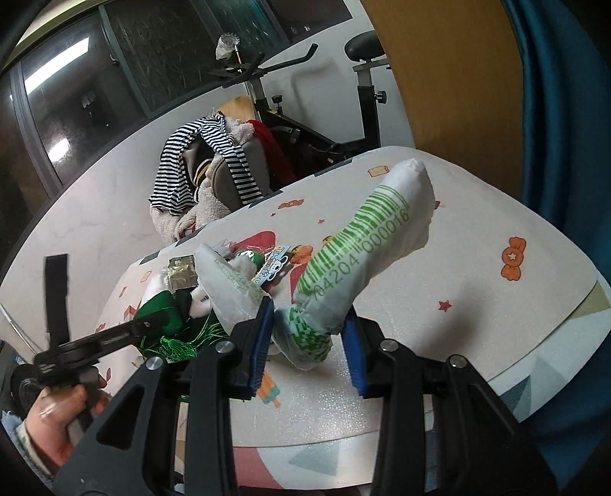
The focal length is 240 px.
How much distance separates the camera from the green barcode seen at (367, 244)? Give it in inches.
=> 3.6 in
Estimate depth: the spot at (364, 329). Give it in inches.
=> 3.5 in
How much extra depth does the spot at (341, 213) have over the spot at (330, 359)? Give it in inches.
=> 6.9 in
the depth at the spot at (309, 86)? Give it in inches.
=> 43.3 in
